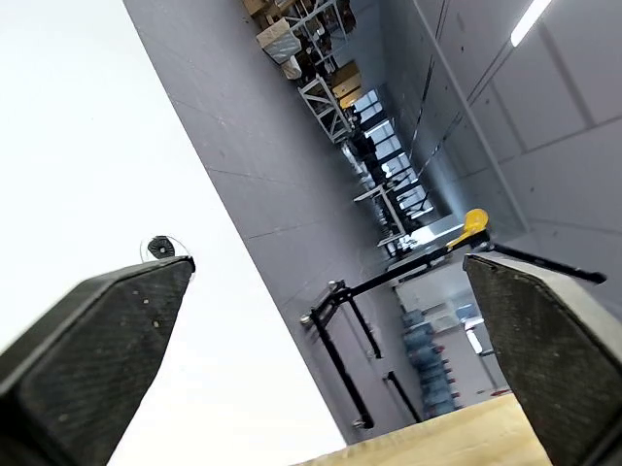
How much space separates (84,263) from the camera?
0.21 meters

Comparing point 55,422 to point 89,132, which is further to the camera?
point 89,132

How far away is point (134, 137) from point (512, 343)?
0.37 m

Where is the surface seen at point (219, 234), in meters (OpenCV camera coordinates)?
(-0.126, -0.017, 0.368)

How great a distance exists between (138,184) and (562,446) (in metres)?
0.34

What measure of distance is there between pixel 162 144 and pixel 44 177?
15.1 cm

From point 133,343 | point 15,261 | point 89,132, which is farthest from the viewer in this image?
point 89,132

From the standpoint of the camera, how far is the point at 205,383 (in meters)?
0.26

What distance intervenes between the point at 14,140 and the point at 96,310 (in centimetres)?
24.1

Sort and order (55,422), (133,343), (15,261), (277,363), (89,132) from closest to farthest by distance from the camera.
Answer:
1. (55,422)
2. (133,343)
3. (15,261)
4. (89,132)
5. (277,363)

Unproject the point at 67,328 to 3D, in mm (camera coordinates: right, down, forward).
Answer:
(-45, 14, 53)

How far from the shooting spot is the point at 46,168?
21.7 cm

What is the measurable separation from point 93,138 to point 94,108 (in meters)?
0.04

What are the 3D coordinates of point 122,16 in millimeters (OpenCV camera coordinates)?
(-257, -302, 380)

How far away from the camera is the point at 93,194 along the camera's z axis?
24.3 cm

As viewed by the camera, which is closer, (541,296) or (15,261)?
(541,296)

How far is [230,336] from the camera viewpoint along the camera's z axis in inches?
12.12

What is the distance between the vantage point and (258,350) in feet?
1.10

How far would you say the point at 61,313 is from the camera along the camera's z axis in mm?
56

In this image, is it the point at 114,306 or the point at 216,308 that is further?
the point at 216,308

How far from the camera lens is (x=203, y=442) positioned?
0.755 feet

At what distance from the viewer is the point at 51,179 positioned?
21.7 cm

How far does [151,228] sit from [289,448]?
10.38 inches
